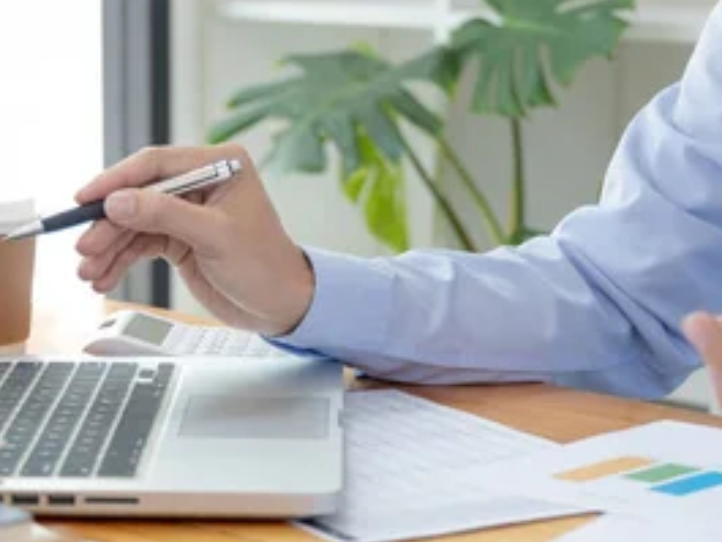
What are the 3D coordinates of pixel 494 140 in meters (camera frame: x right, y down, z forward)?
(0.21, -0.21, 3.19)

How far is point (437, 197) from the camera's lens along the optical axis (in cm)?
292

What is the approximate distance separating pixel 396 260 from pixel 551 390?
0.49ft

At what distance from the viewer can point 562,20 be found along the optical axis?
8.78ft

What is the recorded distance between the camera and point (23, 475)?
110cm

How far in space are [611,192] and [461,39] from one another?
45.9 inches

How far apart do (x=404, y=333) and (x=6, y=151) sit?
159cm

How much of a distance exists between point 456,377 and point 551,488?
30 cm

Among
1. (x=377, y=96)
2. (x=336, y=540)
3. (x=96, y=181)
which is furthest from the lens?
(x=377, y=96)

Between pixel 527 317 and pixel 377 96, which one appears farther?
pixel 377 96

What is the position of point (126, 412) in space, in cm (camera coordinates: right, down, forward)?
(-15, 9, 125)

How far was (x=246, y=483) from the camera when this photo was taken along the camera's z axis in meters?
1.09

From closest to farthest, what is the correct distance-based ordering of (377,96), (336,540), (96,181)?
(336,540) < (96,181) < (377,96)

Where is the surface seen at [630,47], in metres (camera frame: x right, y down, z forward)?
(0.43, -0.35, 3.17)

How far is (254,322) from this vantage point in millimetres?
1409

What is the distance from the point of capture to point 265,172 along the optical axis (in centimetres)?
309

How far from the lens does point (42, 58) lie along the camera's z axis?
2.94 meters

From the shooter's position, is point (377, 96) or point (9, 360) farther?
point (377, 96)

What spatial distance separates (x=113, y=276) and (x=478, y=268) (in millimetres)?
281

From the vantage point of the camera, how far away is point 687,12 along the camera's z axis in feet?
9.13

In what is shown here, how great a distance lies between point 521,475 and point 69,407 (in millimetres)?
297

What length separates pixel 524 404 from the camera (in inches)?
54.6

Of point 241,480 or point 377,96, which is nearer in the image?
point 241,480
